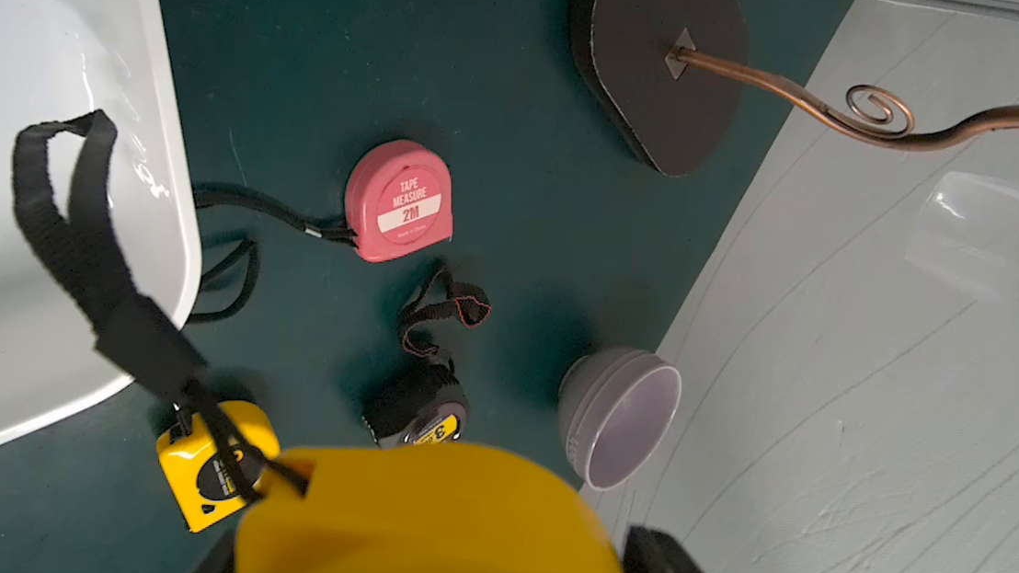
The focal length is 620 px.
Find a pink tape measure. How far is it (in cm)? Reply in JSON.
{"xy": [396, 189], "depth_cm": 31.6}
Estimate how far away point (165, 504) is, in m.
0.330
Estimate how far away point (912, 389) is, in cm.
52.9
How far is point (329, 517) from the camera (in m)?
0.074
